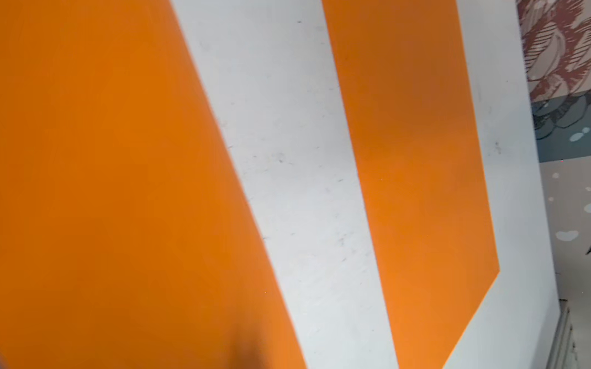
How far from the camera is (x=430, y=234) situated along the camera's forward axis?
260 mm

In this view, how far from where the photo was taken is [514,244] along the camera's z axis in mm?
419

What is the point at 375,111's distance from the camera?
0.22 m

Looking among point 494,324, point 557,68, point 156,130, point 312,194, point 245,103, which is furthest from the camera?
point 557,68

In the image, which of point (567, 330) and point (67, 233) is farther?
point (567, 330)

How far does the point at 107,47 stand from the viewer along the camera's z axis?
10.4 centimetres

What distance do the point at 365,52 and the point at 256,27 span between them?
0.09 meters

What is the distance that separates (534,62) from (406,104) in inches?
17.54

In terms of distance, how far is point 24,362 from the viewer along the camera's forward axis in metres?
0.08

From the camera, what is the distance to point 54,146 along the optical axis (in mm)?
90

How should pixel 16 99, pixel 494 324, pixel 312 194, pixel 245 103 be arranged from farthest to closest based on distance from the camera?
pixel 494 324 > pixel 312 194 > pixel 245 103 > pixel 16 99

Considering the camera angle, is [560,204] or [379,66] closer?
[379,66]

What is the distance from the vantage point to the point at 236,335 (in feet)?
0.42

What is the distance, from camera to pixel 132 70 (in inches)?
4.28

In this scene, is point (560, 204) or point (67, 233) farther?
point (560, 204)

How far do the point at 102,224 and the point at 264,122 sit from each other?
0.242ft

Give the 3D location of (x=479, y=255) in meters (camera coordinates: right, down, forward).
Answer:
(0.157, 0.058, 0.331)

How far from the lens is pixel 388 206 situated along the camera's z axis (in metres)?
0.22

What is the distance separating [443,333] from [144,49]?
0.25 m

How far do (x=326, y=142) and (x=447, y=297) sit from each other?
162 mm

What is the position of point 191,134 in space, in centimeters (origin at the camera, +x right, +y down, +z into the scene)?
(-3.5, -1.5, 12.2)

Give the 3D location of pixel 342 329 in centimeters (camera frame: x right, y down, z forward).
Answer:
(2.2, 6.5, 17.6)

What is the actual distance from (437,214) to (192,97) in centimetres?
20.6
